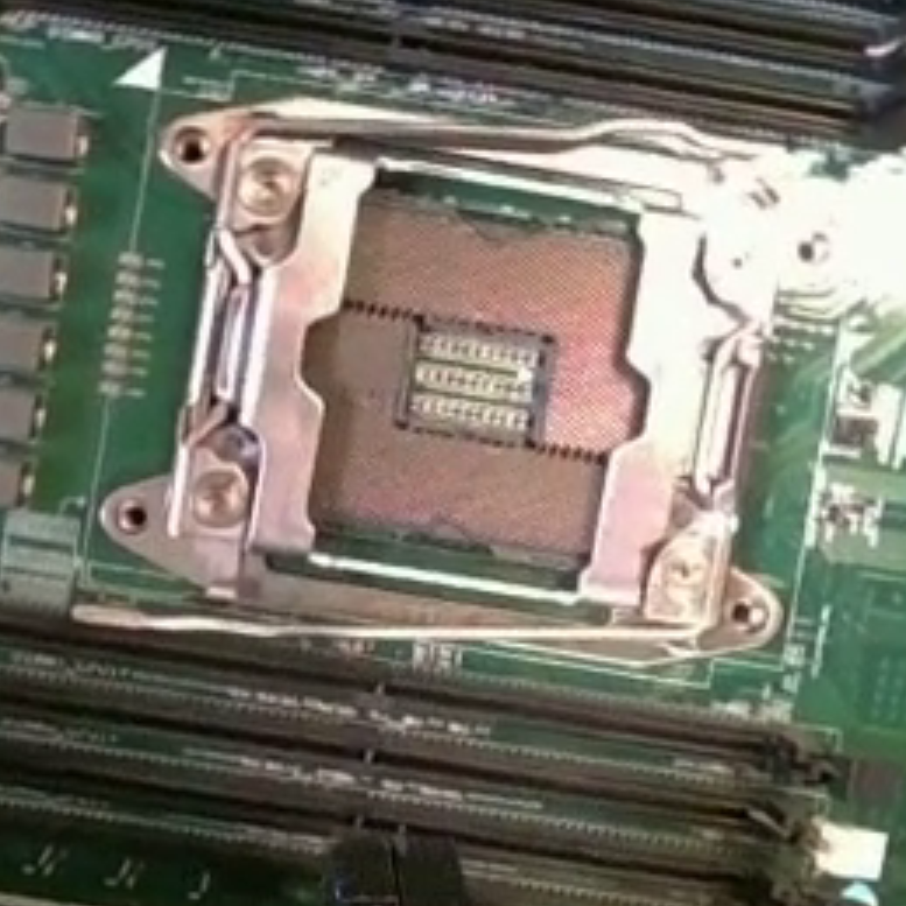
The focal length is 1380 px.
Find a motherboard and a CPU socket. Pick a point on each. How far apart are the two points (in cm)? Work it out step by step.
Motherboard: at (638, 383), depth ≈ 20.3 cm
CPU socket: at (477, 355), depth ≈ 20.4 cm
Difference in the image plane ≈ 2.4 cm
Depth difference = 20.4 - 20.3 = 0.1 cm
Total distance = √(difference in the image plane² + depth difference²) = √(2.4² + 0.1²) = 2.4 cm
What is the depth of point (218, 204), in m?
0.202
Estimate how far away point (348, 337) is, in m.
0.203
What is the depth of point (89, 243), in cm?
20.5
